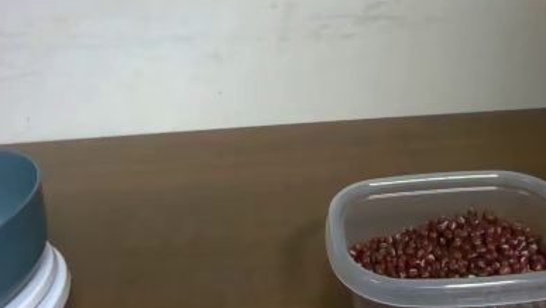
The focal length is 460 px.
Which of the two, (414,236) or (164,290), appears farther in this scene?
(164,290)

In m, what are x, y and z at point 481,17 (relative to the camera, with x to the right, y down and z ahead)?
(0.260, -0.169, 0.562)

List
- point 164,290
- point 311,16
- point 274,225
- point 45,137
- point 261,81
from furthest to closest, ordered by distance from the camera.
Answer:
point 45,137 > point 261,81 > point 311,16 > point 274,225 > point 164,290

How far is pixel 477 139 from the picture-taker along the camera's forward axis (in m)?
0.543

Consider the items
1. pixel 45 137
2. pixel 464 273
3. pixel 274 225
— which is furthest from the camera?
pixel 45 137

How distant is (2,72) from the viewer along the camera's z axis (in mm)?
605

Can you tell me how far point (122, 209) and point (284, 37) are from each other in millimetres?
283

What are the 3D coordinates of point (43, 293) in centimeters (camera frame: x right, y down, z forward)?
(-16.0, 9.7, 32.3)

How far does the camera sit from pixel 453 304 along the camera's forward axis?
0.230 m

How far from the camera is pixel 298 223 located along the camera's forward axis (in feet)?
1.376

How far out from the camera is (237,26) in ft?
1.878

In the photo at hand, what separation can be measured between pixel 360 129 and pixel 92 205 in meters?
0.333

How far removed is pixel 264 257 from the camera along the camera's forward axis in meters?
0.382

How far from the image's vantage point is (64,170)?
561 mm

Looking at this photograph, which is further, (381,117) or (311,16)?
(381,117)

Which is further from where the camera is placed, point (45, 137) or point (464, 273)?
point (45, 137)

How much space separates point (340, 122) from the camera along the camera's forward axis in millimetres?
621

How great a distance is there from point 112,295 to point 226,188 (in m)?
0.169

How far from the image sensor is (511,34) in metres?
0.570

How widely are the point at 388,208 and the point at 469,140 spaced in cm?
26.4

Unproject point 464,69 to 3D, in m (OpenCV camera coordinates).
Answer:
(0.252, -0.110, 0.592)

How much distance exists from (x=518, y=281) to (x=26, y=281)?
0.305 m

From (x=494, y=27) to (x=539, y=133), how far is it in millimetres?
144
